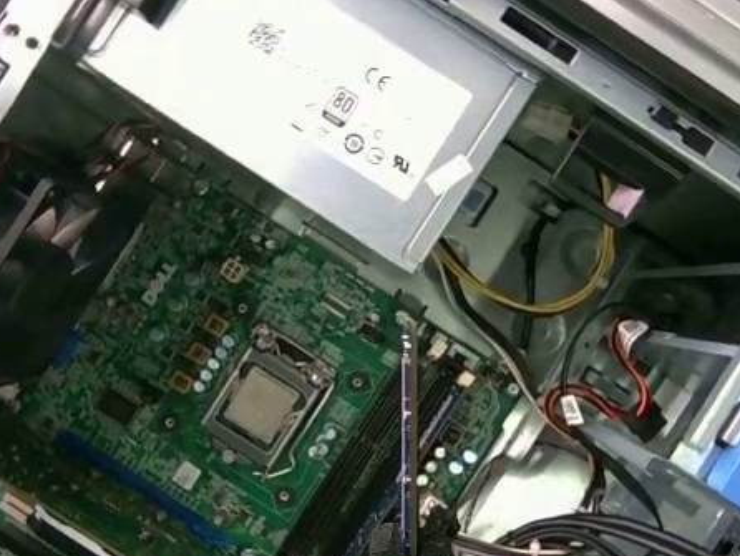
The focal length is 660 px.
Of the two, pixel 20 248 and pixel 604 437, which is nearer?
pixel 20 248

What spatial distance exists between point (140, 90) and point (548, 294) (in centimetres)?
24.4

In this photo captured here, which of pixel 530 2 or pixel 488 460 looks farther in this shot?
pixel 488 460

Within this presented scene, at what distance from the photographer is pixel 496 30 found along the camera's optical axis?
8.39 inches

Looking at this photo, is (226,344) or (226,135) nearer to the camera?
(226,135)

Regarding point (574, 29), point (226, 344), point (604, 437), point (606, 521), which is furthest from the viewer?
point (226, 344)

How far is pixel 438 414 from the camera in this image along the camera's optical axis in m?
0.34

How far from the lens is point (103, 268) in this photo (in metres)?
0.31

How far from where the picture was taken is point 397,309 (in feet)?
1.19

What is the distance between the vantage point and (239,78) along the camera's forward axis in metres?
0.22

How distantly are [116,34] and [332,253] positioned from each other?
17.3 centimetres

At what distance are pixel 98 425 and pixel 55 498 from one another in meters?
0.07

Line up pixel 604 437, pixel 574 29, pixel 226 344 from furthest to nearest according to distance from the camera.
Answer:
pixel 226 344 > pixel 604 437 > pixel 574 29

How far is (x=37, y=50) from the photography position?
20.9 cm

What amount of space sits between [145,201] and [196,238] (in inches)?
1.72

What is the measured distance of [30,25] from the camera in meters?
0.21

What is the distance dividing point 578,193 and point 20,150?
193 millimetres

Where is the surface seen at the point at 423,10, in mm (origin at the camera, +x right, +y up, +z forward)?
(18, 89, 222)

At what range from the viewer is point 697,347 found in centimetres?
25.7

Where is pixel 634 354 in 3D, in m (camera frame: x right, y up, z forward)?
(0.127, -0.037, 0.313)

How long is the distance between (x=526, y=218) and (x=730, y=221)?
13.5 cm

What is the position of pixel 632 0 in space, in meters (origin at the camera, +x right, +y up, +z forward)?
(0.082, 0.086, 0.206)

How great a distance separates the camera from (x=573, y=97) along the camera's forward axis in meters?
0.22
